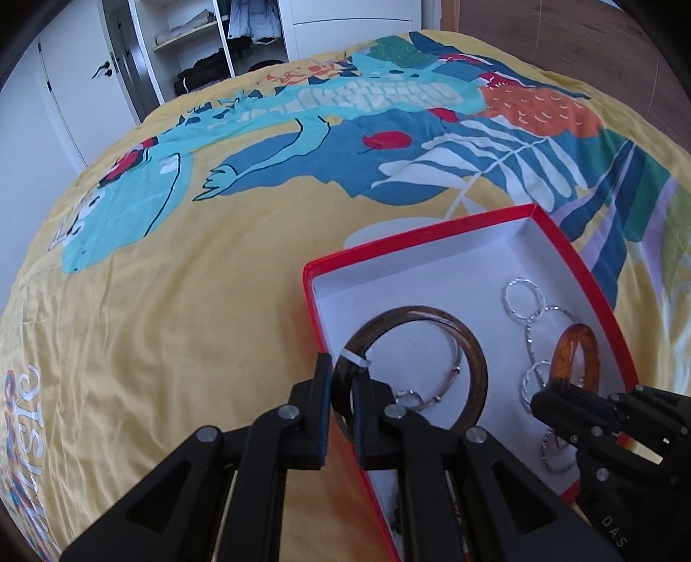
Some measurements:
true distance the spot at pixel (566,306) to the spot at pixel (567,303):
0.003 m
the spot at pixel (502,362) depth value:
0.150 m
the spot at pixel (319,232) distance from viewpoint:
0.213 m
viewer distance to the spot at pixel (567,303):
0.159 m
the spot at pixel (435,133) compared to the spot at pixel (416,226), nearer:
the spot at pixel (416,226)
the spot at pixel (566,306) camera depth:
0.159 m
depth at the spot at pixel (262,263):
0.205 m
